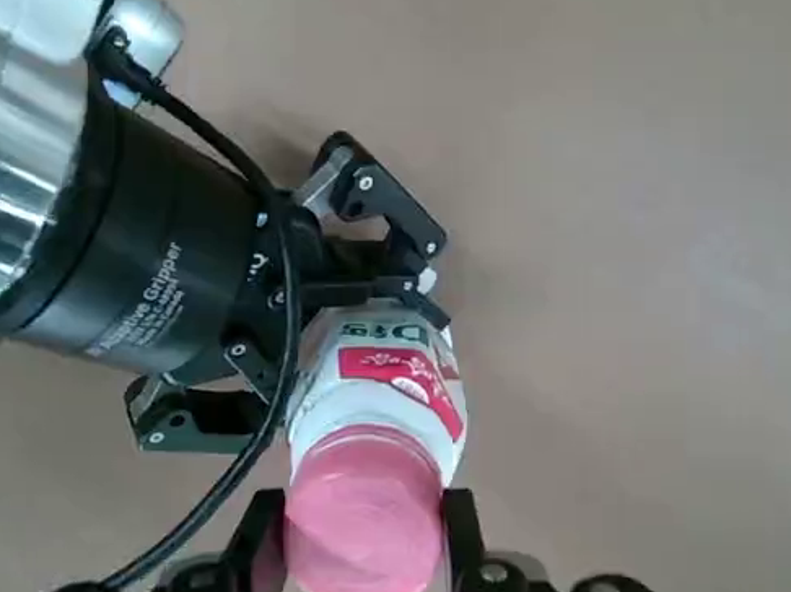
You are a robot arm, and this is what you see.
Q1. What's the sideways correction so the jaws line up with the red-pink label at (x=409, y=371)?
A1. 1.0cm to the right.

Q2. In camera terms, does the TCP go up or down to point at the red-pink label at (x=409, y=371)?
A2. Head up to aim at the red-pink label at (x=409, y=371).

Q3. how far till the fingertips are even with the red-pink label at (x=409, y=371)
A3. 4.0cm forward.

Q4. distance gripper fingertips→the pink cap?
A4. Roughly 0.9cm.

